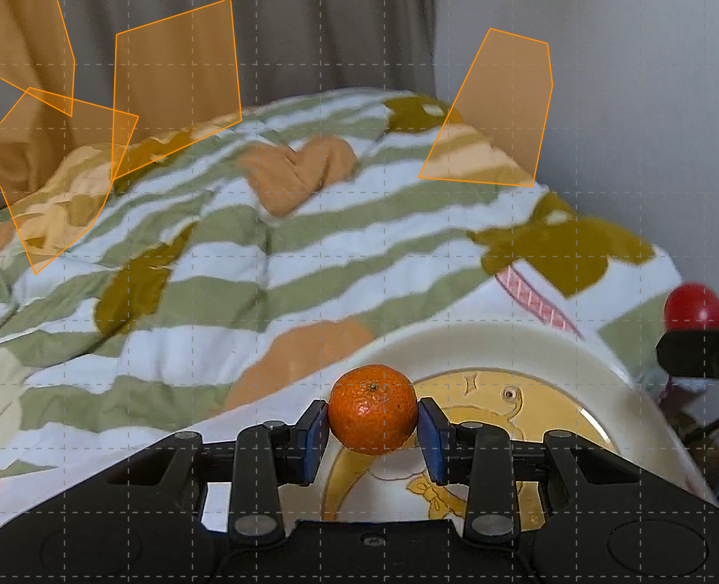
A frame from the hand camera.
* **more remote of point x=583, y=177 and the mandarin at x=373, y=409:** Point x=583, y=177
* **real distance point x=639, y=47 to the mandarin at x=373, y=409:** 0.733 m
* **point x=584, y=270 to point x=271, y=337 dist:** 0.376 m
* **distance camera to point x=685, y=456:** 0.163 m
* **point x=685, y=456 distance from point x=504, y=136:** 0.926 m
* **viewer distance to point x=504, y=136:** 0.927 m
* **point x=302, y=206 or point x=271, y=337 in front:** Point x=271, y=337
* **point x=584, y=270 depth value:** 0.398 m
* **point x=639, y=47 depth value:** 0.463 m
